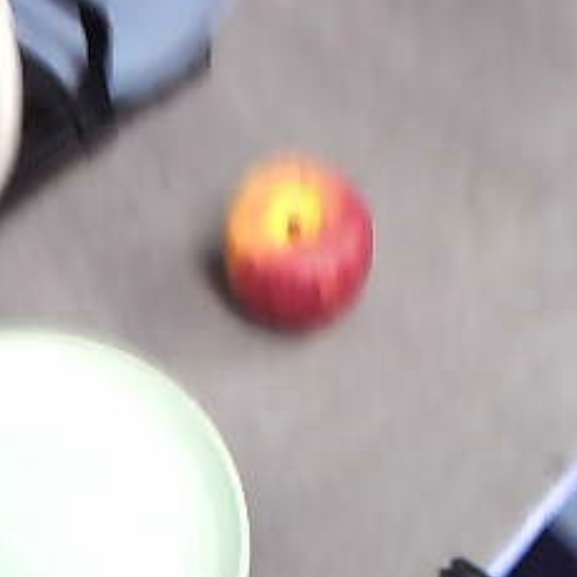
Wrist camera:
width of the apple? Report lengths in cm.
7.1 cm.
Give me the range from the camera to the plate. Report lengths in cm.
49.7 cm.
